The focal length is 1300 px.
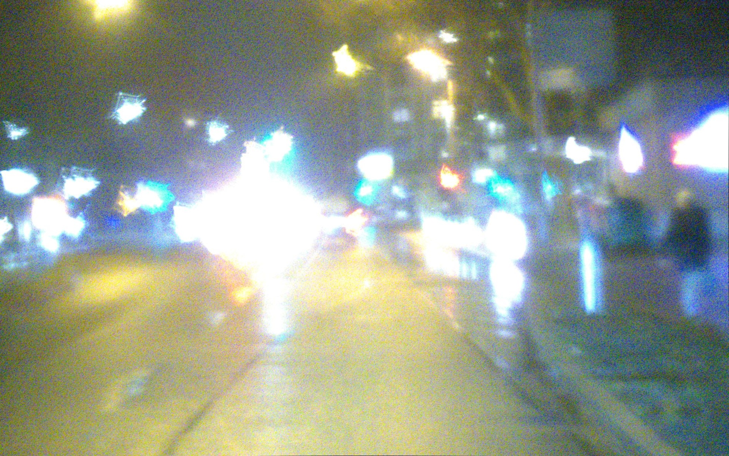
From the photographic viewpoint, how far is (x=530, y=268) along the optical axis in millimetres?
33238

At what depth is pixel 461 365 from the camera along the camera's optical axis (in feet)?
39.5

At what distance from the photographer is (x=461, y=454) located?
795cm

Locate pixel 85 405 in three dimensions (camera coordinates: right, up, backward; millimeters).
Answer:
(-2114, -1382, -9942)

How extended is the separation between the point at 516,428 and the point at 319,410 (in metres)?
1.57

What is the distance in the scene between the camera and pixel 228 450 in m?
7.97

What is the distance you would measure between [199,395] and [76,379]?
1.83 metres

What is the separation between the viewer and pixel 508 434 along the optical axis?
28.3 ft

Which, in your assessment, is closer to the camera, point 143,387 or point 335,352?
point 143,387

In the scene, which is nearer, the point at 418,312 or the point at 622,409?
the point at 622,409

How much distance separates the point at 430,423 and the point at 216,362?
3.88 m

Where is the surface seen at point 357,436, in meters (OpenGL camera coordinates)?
(-0.03, -1.38, -8.51)

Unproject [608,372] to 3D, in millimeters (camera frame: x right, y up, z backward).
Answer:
(2055, -1234, -10828)

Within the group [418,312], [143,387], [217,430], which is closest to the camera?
[217,430]

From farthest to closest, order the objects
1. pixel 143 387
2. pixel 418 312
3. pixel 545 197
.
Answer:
pixel 545 197 → pixel 418 312 → pixel 143 387

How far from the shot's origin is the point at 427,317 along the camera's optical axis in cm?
1769

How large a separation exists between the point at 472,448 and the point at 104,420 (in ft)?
8.84

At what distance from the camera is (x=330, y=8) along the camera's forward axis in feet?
165

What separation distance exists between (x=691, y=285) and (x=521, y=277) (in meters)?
17.5

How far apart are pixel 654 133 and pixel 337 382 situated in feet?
86.5

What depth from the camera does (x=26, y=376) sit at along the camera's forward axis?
1144 cm

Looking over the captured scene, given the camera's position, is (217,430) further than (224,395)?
No

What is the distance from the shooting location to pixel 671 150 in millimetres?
33071
